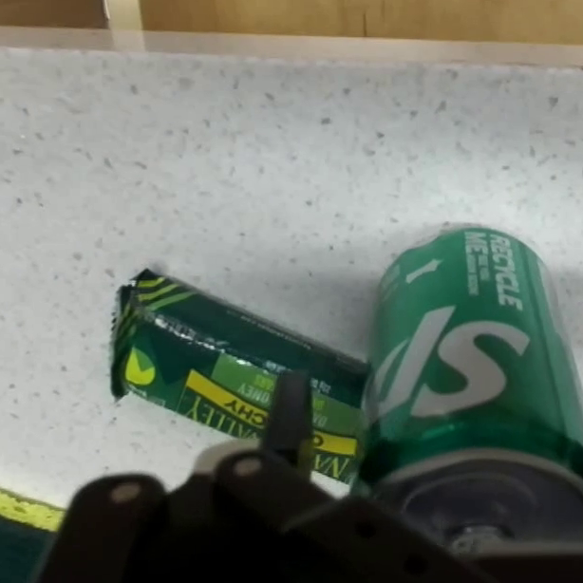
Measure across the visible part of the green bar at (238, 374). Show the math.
Physical size ≈ 4.3 cm
Edges: (218, 430), (260, 318)
Size in the image = √((260 − 218)² + (430 − 318)²) = 120 px
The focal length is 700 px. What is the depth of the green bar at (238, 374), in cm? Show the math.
Depth = focal length × physical size ÷ size in the image = 700 × 4.3 ÷ 120 = 25.1 cm
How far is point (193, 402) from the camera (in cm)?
24.4
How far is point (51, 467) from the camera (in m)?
0.299
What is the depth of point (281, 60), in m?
0.200
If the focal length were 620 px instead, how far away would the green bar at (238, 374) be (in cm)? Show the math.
Depth = focal length × physical size ÷ size in the image = 620 × 4.3 ÷ 120 = 22.2 cm
